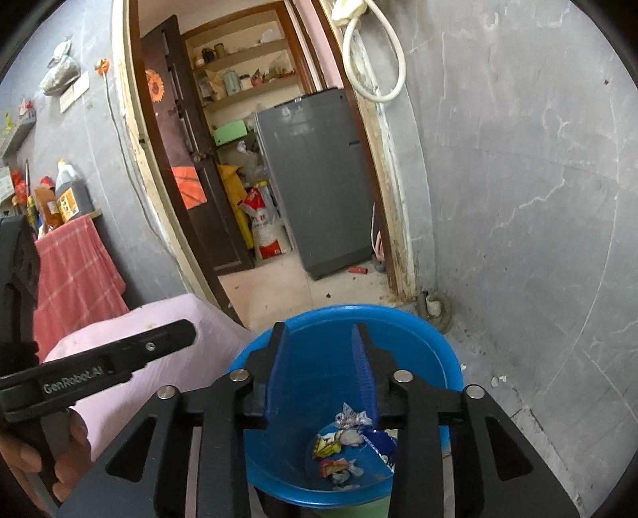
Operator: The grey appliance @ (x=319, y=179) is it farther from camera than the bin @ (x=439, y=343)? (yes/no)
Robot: yes
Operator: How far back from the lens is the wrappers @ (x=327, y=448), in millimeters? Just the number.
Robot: 358
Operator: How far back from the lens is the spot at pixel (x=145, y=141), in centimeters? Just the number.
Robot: 55.8
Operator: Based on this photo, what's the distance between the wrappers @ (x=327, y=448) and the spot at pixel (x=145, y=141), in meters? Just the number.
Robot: 0.937
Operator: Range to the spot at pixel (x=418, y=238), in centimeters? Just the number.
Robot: 78.8
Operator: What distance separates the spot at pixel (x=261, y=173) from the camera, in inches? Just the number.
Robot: 61.1
